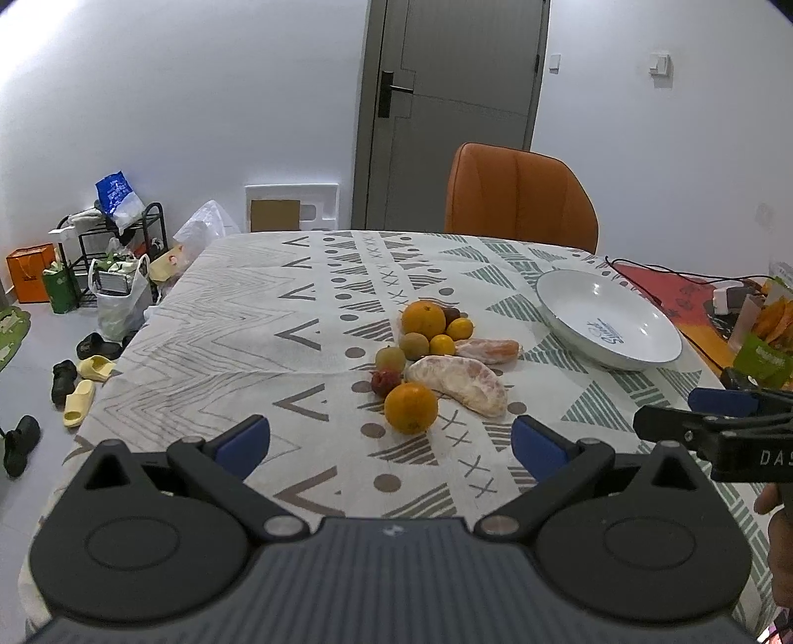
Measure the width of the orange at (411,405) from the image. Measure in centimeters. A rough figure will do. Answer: approximately 4 centimeters
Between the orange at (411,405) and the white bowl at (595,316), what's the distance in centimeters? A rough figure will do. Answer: approximately 33 centimeters
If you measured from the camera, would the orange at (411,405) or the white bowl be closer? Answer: the orange
